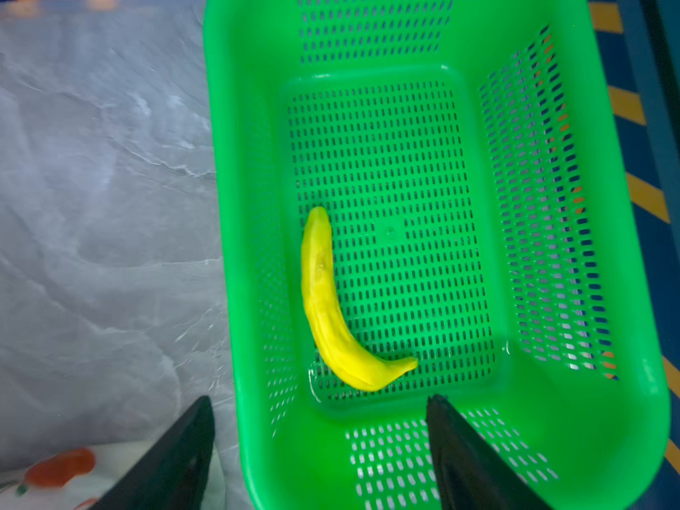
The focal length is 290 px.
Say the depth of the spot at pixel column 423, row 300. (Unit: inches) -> Approx. 10.9 in.
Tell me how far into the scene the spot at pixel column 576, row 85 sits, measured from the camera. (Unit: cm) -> Approx. 20.9 cm.
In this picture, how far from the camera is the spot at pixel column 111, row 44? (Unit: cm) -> Approx. 26.4 cm.
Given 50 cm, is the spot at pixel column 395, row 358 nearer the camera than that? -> Yes.
